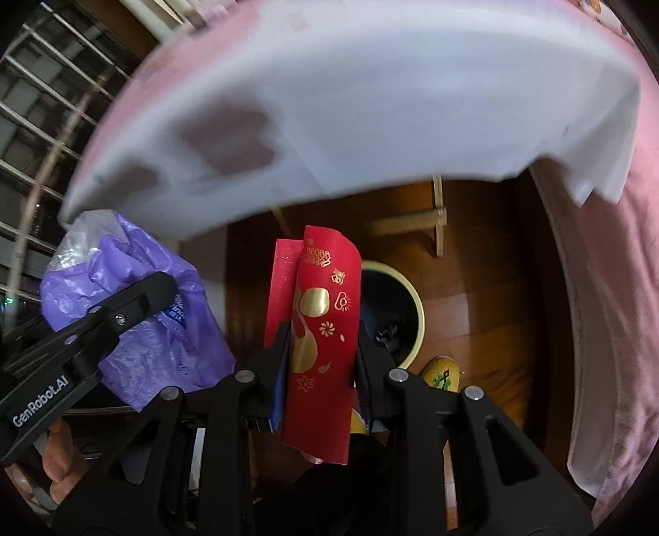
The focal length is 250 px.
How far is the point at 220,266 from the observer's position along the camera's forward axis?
788 mm

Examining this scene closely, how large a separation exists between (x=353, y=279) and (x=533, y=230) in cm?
61.0

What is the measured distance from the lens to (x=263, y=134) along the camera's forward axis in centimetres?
14.9

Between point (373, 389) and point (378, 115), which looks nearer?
point (373, 389)

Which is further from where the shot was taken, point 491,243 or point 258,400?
point 491,243

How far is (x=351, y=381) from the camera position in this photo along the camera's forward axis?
0.323 feet

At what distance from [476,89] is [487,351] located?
0.687m

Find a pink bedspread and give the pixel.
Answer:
(609, 288)

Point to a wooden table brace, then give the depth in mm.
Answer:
[416, 222], 582 mm

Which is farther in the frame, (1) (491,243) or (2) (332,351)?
(1) (491,243)

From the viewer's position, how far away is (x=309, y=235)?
0.122 metres

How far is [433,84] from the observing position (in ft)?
0.367

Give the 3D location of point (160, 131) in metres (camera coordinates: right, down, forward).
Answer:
(-0.111, -0.086, 0.130)

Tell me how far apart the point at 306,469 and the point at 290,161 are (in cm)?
89.1

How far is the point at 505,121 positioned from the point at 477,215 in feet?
2.121

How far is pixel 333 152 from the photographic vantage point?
0.172m

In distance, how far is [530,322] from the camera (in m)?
0.537

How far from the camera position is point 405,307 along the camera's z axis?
0.516 metres

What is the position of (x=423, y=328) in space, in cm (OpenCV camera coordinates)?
(17.9, 12.7, 42.3)
